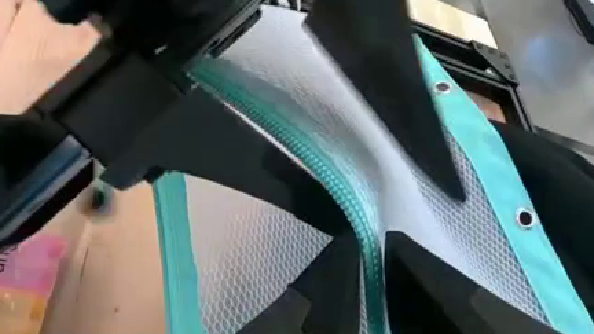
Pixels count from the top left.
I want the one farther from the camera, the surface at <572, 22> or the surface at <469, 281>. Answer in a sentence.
The farther one is the surface at <572, 22>.

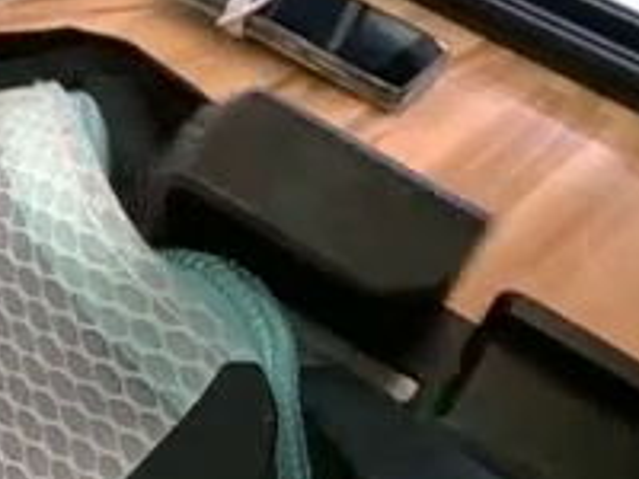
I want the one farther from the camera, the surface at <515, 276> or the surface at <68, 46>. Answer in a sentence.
The farther one is the surface at <515, 276>.

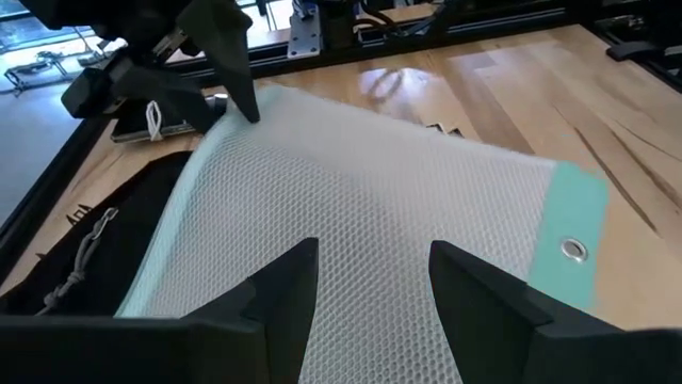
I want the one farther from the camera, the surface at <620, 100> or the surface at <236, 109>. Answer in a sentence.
The farther one is the surface at <620, 100>.

